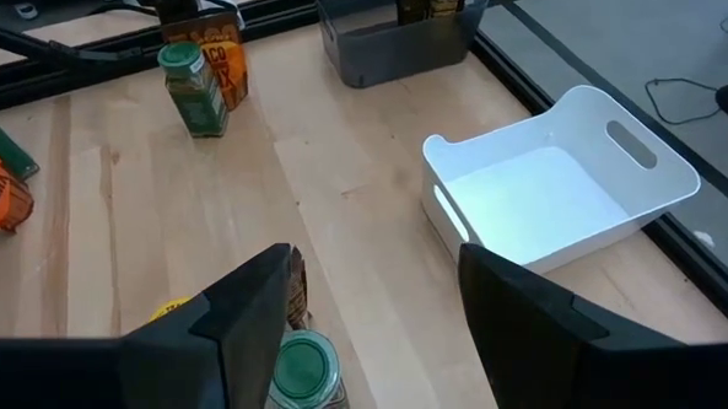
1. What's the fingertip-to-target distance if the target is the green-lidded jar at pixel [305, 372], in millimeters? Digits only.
148
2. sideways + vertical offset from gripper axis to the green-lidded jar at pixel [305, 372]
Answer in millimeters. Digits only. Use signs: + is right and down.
-29, 122
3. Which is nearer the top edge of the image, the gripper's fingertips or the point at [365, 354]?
the gripper's fingertips
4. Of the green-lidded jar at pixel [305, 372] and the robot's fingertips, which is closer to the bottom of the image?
the green-lidded jar at pixel [305, 372]
